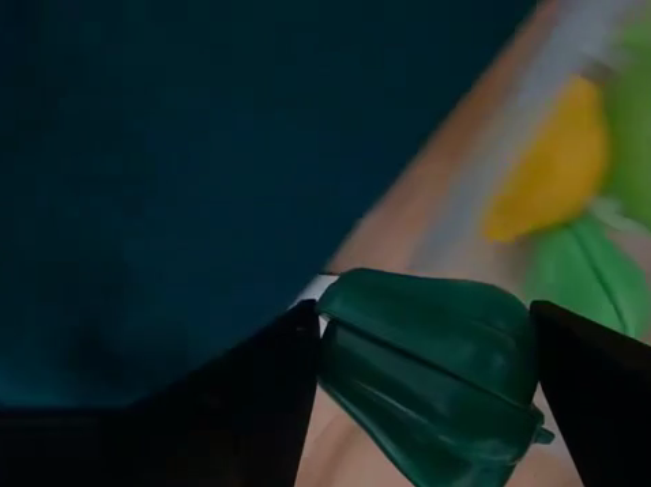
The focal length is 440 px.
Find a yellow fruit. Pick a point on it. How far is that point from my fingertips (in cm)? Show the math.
Where the fingertips would meet: pixel (427, 325), depth ≈ 11.0 cm
Yellow fruit: pixel (554, 181), depth ≈ 14.2 cm
Forward = object depth − fingertip depth = 14.2 − 11.0 = 3.2 cm
Right of the fingertips ≈ 4.4 cm
Down from the fingertips ≈ -4.1 cm
Distance = √(forward² + right² + down²) = √(3.2² + 4.4² + (-4.1)²) = 6.8 cm
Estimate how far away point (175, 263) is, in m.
0.185
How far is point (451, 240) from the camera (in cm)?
19.4
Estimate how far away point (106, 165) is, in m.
0.164
